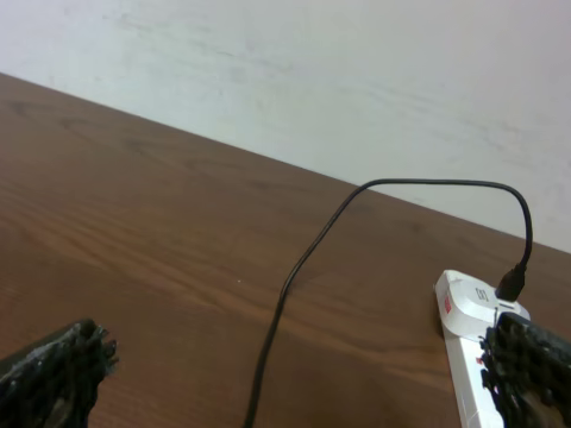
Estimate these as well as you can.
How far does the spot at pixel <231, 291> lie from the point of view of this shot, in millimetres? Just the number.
346
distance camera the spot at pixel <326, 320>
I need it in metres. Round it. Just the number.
0.34
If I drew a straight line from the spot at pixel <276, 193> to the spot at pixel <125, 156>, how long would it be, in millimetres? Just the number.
213
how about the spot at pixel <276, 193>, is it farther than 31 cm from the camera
Yes.
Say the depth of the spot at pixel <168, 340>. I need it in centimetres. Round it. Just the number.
29
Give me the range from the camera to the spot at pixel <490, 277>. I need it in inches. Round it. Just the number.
18
